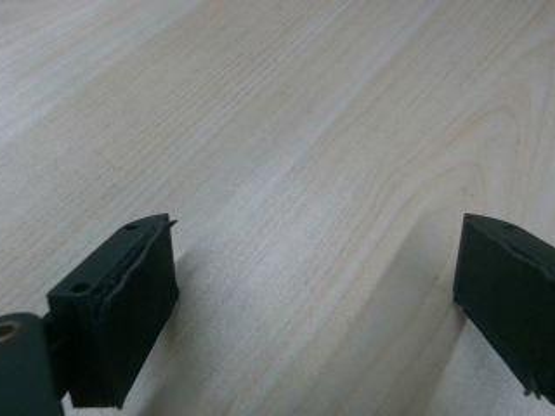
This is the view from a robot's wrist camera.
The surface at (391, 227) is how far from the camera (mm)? 116 millimeters
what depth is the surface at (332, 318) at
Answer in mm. 103 millimeters
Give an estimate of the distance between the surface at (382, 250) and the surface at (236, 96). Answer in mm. 77 millimeters
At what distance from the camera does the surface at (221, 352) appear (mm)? 98 millimeters
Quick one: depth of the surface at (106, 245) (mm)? 76 millimeters
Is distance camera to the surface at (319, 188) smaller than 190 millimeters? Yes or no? yes
